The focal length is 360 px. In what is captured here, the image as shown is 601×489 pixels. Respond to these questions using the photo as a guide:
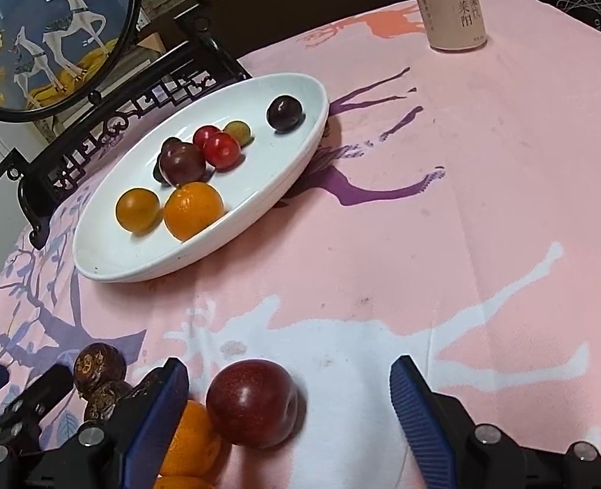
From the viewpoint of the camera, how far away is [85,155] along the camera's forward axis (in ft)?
1.515

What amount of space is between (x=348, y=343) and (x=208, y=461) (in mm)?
83

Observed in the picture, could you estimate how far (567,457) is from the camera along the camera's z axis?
0.198 feet

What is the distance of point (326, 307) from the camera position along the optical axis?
0.179 meters

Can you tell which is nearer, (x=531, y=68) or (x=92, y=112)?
(x=531, y=68)

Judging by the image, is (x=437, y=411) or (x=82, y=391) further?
(x=82, y=391)

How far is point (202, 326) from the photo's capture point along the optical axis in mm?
203

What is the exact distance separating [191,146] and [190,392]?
0.648 ft

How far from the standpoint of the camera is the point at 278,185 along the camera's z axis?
0.209 meters

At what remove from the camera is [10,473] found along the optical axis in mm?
51

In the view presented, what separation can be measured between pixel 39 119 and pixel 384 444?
0.545m

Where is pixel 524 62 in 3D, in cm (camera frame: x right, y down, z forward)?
(19.9, -16.6, 25.0)

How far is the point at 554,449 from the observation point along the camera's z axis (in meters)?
0.093

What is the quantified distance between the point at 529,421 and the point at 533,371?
21mm

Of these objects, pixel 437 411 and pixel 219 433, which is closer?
pixel 437 411

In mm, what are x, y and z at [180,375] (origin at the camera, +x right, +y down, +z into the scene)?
(-40, 43, 111)

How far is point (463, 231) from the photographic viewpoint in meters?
0.173
